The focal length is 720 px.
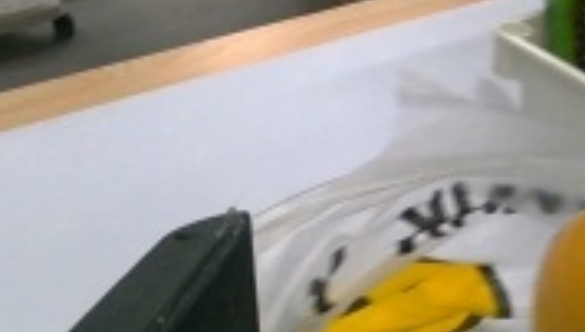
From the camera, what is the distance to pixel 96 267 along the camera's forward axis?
1.151 ft

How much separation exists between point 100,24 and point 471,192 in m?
1.83

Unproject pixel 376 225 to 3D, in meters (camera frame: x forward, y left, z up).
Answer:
(0.229, -0.027, -0.019)

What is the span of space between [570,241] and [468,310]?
123 mm

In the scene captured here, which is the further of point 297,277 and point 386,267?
point 386,267

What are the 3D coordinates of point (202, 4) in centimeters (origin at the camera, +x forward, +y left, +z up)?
(202.9, 23.0, 42.9)

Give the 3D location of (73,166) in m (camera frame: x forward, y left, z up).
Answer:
(0.420, 0.117, -0.001)

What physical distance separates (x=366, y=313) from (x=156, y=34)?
173.9 cm

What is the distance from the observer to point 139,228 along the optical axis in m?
0.37

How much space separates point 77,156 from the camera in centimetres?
42.8

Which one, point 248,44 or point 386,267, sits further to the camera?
point 248,44

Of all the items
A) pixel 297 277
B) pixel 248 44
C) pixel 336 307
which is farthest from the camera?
pixel 248 44

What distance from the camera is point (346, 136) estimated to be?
425 mm

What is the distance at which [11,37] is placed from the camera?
6.270 feet

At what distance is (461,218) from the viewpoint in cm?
24.7

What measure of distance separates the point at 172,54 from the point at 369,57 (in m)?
0.14

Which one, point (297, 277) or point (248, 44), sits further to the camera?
point (248, 44)

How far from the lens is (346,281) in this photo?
0.22m

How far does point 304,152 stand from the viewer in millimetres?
414

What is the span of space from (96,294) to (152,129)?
0.442 ft

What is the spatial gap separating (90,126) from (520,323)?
283 millimetres

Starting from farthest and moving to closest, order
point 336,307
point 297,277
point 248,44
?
point 248,44
point 336,307
point 297,277

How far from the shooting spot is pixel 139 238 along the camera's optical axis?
36.5 centimetres
